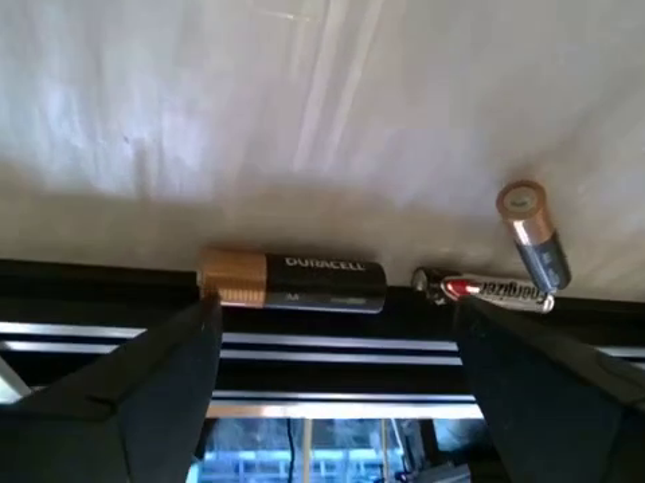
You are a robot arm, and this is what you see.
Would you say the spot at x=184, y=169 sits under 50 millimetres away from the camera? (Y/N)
N
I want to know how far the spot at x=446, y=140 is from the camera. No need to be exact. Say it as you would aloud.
eighty-six millimetres
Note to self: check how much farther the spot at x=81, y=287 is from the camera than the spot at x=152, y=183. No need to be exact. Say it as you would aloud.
twenty-three millimetres
